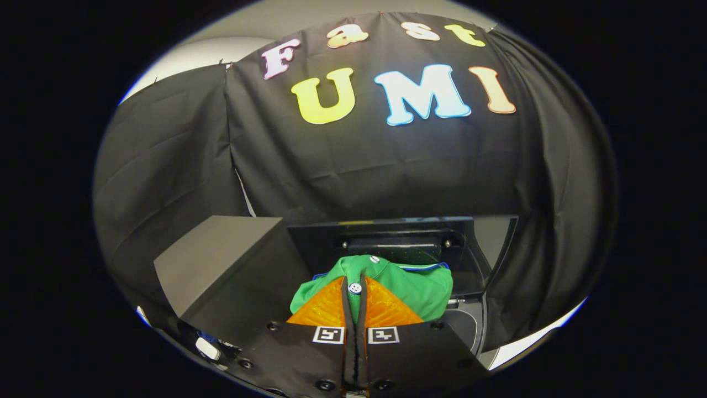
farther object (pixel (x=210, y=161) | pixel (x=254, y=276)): Pixel (x=210, y=161).
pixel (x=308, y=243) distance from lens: 31 centimeters.
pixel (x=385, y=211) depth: 84 centimeters.
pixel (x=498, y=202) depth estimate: 66 centimeters.
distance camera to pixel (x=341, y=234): 28 centimeters.
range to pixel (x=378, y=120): 68 centimeters.
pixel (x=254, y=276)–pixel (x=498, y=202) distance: 94 centimeters.
